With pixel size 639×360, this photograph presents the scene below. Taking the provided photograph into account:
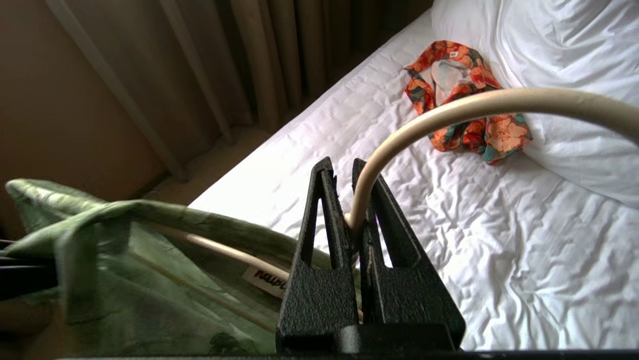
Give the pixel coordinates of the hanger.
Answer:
[450, 112]

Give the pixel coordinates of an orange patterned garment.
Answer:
(462, 94)

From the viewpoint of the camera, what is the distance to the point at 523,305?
26.21 inches

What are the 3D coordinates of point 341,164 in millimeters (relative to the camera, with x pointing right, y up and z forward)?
(56, 51, 893)

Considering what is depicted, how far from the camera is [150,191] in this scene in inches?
75.08

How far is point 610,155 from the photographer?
0.726 metres

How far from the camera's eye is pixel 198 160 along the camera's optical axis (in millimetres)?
1989

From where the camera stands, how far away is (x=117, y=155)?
5.510ft

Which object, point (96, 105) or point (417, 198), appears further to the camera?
point (96, 105)

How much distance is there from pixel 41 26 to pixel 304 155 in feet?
3.832

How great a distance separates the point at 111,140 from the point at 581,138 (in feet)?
6.210

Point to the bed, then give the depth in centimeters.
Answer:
(499, 260), 71.8 centimeters

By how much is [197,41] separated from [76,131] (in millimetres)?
705

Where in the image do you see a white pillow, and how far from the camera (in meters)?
(564,75), 0.754 meters

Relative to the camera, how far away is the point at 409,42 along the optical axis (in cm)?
115.5

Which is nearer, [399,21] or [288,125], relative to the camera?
[288,125]

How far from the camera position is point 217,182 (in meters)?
0.880

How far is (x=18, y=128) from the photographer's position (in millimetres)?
1296

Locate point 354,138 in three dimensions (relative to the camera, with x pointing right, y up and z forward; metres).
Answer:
(0.098, 0.127, 0.936)

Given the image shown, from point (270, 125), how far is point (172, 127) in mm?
552

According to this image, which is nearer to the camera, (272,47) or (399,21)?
(272,47)
